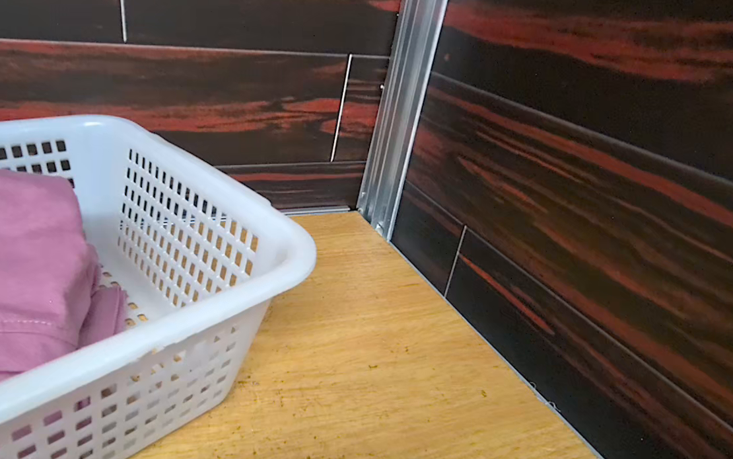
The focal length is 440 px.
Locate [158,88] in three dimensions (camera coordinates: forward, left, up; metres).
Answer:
(0.398, 0.197, 0.125)

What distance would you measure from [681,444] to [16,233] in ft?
1.33

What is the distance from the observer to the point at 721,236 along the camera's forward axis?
0.29 m

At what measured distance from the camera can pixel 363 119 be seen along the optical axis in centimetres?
53.1

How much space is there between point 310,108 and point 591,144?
0.26 meters

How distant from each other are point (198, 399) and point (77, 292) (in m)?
0.08

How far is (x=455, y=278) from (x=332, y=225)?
134 mm

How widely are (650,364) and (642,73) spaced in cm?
16.9

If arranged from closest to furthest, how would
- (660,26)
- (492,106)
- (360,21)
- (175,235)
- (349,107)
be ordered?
(175,235) → (660,26) → (492,106) → (360,21) → (349,107)

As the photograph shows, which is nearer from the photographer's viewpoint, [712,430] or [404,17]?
[712,430]

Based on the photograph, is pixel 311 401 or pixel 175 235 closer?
pixel 311 401

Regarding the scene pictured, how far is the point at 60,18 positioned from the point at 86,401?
0.32 meters

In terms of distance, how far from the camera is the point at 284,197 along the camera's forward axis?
528mm

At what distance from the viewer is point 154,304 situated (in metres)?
0.30

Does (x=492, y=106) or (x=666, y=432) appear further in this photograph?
(x=492, y=106)

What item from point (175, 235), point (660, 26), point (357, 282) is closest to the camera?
point (175, 235)

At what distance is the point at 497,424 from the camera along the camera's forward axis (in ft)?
0.96

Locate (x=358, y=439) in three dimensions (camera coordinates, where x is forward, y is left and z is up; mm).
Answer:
(255, 6, -114)

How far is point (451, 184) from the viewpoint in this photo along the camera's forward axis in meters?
0.48

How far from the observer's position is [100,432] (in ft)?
0.55

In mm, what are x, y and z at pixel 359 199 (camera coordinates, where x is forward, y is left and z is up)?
(577, 14, 34)

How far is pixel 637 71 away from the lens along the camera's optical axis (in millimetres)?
330

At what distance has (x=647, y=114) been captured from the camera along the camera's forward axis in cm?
32.6
